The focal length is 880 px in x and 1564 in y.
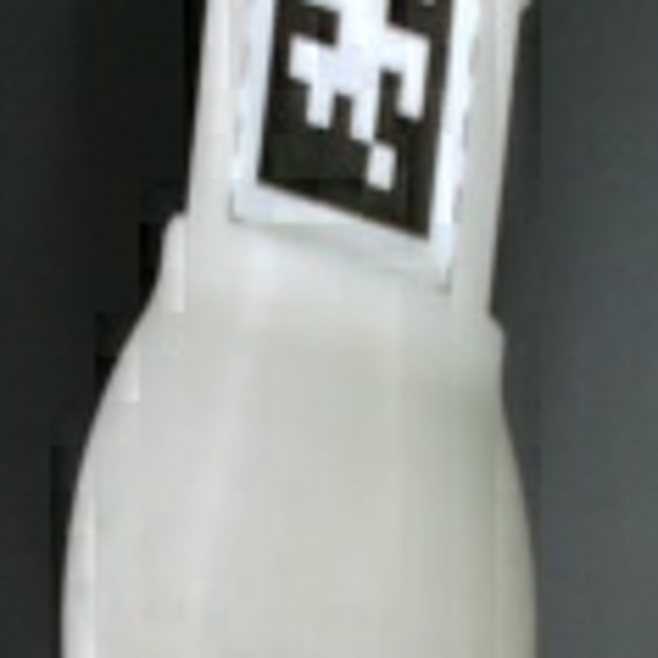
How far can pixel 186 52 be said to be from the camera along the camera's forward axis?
0.141m

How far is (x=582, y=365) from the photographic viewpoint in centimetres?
15.0

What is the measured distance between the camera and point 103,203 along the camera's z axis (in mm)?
141

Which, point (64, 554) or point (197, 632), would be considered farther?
point (64, 554)

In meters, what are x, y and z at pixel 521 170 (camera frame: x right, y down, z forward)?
(0.032, -0.015, 0.148)

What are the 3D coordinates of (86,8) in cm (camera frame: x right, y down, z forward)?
(-3.8, -2.8, 13.9)

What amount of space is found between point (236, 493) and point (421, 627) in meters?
0.021

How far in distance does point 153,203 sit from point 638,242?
81 mm

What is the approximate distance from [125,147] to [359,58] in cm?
5.4

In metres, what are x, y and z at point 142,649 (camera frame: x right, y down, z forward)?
(-0.020, 0.019, 0.092)

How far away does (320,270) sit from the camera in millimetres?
97

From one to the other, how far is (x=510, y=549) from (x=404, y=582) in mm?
17

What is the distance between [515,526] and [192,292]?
41 mm

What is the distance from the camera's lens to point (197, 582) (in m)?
0.090

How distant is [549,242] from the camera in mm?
149

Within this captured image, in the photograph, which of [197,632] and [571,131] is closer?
[197,632]

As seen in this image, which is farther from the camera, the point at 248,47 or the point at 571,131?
the point at 571,131

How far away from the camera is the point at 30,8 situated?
13.9cm

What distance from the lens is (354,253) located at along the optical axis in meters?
0.098

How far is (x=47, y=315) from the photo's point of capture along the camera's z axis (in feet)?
0.462
